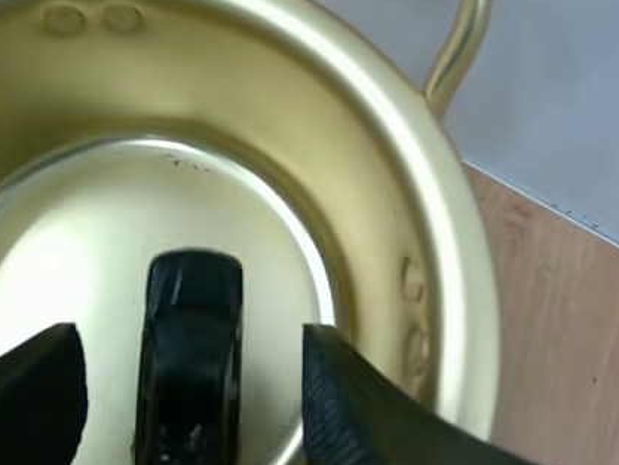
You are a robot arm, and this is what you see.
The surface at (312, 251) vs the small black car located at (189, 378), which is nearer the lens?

The small black car located at (189, 378), I think.

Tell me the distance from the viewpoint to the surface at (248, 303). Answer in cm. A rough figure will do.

The depth is 18 cm.

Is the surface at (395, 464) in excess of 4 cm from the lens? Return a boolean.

True

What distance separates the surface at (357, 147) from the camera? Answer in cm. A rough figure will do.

Close to 13 cm.

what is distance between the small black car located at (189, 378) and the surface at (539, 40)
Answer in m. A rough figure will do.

Around 0.12 m, point to point.

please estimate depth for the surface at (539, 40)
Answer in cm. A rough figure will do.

The surface at (539, 40) sits about 14 cm away.

